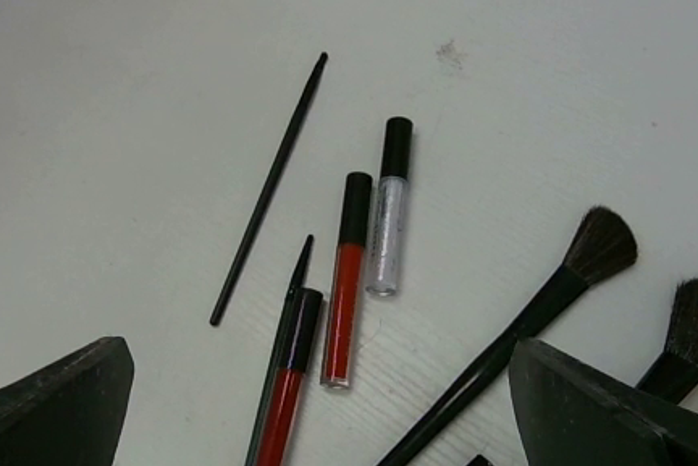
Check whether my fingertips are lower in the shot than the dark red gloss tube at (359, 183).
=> yep
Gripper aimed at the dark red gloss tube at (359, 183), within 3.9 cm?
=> nope
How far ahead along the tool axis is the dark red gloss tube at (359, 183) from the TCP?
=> 14.7 cm
